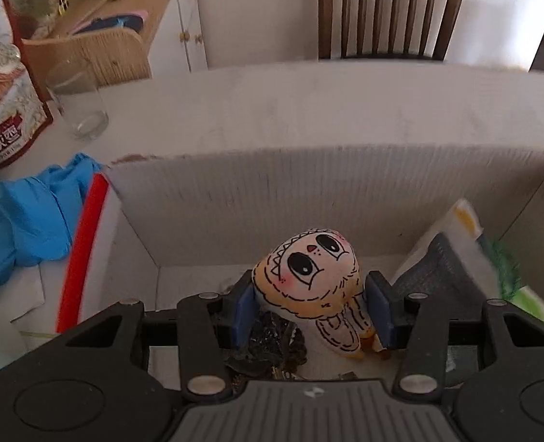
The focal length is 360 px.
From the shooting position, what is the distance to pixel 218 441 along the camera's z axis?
50 millimetres

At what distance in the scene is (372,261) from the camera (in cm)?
26.0

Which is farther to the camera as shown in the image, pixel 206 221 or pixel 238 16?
pixel 238 16

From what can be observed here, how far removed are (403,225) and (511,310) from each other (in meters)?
0.15

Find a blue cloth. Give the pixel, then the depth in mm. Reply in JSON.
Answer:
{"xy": [22, 217], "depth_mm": 249}

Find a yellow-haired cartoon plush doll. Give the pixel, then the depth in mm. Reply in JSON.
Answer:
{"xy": [312, 271], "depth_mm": 139}

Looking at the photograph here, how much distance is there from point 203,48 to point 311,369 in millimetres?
976

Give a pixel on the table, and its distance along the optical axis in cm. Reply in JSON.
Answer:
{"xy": [365, 111], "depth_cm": 35.7}

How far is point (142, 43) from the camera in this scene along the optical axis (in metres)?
0.40

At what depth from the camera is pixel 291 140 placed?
339 millimetres

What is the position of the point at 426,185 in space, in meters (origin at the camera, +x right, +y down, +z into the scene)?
(0.090, -0.020, 0.197)

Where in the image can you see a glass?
[78,97]

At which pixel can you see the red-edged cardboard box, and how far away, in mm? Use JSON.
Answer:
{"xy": [316, 179], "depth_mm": 195}

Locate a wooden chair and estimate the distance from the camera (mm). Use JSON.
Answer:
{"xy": [392, 5], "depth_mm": 876}

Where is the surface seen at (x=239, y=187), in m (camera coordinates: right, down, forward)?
(-0.018, -0.018, 0.199)

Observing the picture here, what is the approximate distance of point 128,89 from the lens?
1.327 ft

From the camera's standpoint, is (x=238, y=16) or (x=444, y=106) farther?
(x=238, y=16)

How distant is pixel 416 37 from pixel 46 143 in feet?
3.44

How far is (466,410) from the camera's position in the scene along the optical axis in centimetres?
5.0

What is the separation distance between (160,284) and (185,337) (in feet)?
0.62

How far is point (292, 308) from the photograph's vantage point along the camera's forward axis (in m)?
0.13

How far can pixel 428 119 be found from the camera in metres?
0.35

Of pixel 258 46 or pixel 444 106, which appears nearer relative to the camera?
pixel 444 106
